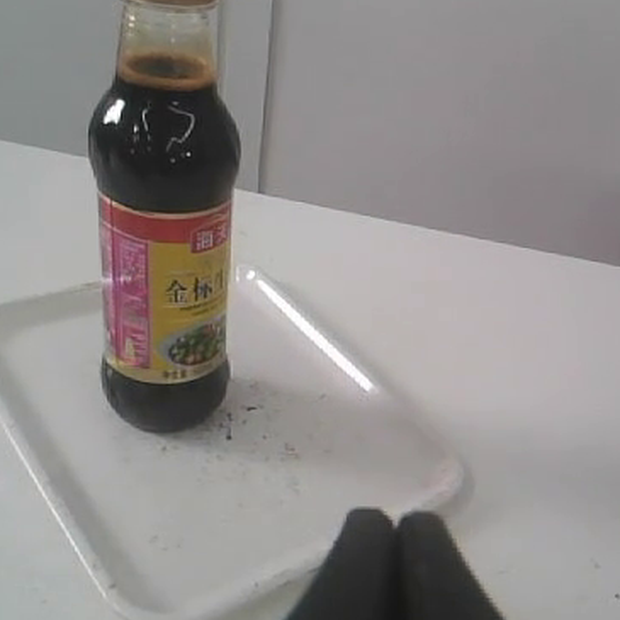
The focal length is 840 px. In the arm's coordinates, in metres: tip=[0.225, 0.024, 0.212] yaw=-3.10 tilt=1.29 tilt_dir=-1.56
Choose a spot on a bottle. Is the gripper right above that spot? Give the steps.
Bottle: at (163, 255)
Where the gripper would land: below the image
Offset right in the image ≈ -0.092 m
Offset up in the image ≈ 0.252 m
Image right, in the arm's axes = (cos(yaw), sin(yaw)) = (cos(-3.10), sin(-3.10)) = (-0.999, -0.042)
Image up, in the arm's axes = (-sin(yaw), cos(yaw)) = (0.042, -0.999)
Move = offset right × image right + offset up × image up = -0.092 × (-0.999, -0.042) + 0.252 × (0.042, -0.999) = (0.102, -0.248) m
New position = tip + move = (0.225, 0.024) + (0.102, -0.248) = (0.327, -0.224) m
Distance to move = √(0.102² + (-0.248)²) = 0.268 m
Lined up (within 0.02 m)? 0.268 ≥ 0.02, so no
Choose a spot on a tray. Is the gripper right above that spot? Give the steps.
Tray: at (43, 442)
Where the gripper would land: below the image
Offset right in the image ≈ -0.153 m
Offset up in the image ≈ 0.240 m
Image right, in the arm's axes = (cos(yaw), sin(yaw)) = (cos(-3.10), sin(-3.10)) = (-0.999, -0.042)
Image up, in the arm's axes = (-sin(yaw), cos(yaw)) = (0.042, -0.999)
Move = offset right × image right + offset up × image up = -0.153 × (-0.999, -0.042) + 0.240 × (0.042, -0.999) = (0.163, -0.233) m
New position = tip + move = (0.225, 0.024) + (0.163, -0.233) = (0.388, -0.209) m
Distance to move = √(0.163² + (-0.233)²) = 0.284 m
Lined up (within 0.02 m)? 0.284 ≥ 0.02, so no
